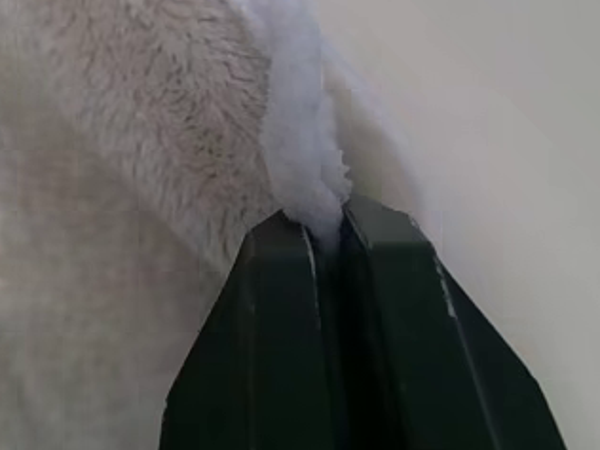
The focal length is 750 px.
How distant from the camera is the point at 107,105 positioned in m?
0.112

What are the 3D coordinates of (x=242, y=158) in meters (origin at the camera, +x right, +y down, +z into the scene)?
(-0.008, -0.009, 0.101)

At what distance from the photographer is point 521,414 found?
0.066m

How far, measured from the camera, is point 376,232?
0.260 feet

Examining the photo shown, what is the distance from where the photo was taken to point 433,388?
0.065 meters

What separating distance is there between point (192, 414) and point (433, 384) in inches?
0.81

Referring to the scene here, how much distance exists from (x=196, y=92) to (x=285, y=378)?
52 millimetres

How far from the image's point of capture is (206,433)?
0.063 metres

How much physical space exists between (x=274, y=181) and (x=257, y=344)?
0.99 inches

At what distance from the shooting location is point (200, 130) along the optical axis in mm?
104

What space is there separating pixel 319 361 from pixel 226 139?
4.4 cm

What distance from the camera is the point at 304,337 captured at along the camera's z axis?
0.225 feet

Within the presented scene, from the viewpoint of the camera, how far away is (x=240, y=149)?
10.1 cm

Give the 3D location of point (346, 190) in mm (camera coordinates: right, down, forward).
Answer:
(5, -4, 87)

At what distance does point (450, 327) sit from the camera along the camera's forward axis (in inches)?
2.74

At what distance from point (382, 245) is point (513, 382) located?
0.058ft

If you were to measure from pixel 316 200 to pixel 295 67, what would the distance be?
0.017 meters

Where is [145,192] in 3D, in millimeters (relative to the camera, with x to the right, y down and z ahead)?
(-23, -5, 110)
